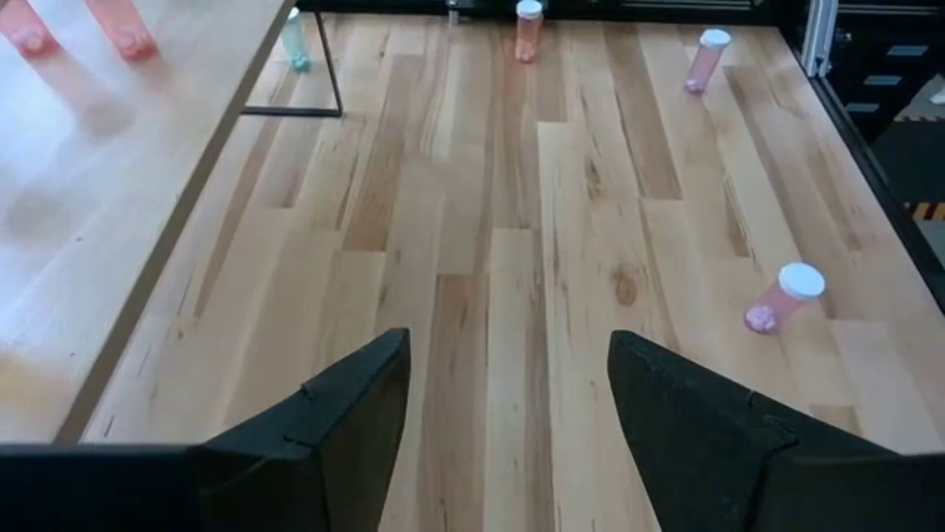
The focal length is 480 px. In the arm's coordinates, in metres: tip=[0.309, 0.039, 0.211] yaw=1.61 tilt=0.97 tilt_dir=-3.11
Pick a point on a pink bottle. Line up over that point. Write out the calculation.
Pink bottle: pixel (799, 287)
Going straight down, the gripper lands at: (494, 516)
Error right in the image ~ 0.203 m
Error up in the image ~ 0.125 m
Image right, in the arm's axes = (cos(yaw), sin(yaw)) = (cos(1.61), sin(1.61)) = (-0.039, 0.999)
Image up, in the arm's axes = (-sin(yaw), cos(yaw)) = (-0.999, -0.039)
Move = error right * image right + error up * image up = 0.203 * (-0.039, 0.999) + 0.125 * (-0.999, -0.039) = (-0.133, 0.198) m
Target = tip + move = (0.309, 0.039) + (-0.133, 0.198) = (0.176, 0.237) m
Distance to move = sqrt((-0.133)**2 + 0.198**2) = 0.239 m
Lined up to begin with (within 0.02 m)? 0.239 >= 0.02, so no
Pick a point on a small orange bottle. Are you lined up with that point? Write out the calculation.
Small orange bottle: pixel (136, 50)
Going straight down, the gripper lands at: (494, 516)
Error right in the image ~ -0.229 m
Error up in the image ~ 0.244 m
Image right, in the arm's axes = (cos(yaw), sin(yaw)) = (cos(1.61), sin(1.61)) = (-0.039, 0.999)
Image up, in the arm's axes = (-sin(yaw), cos(yaw)) = (-0.999, -0.039)
Move = error right * image right + error up * image up = -0.229 * (-0.039, 0.999) + 0.244 * (-0.999, -0.039) = (-0.235, -0.238) m
Target = tip + move = (0.309, 0.039) + (-0.235, -0.238) = (0.074, -0.199) m
Distance to move = sqrt((-0.235)**2 + (-0.238)**2) = 0.334 m
Lined up (within 0.02 m)? 0.334 >= 0.02, so no
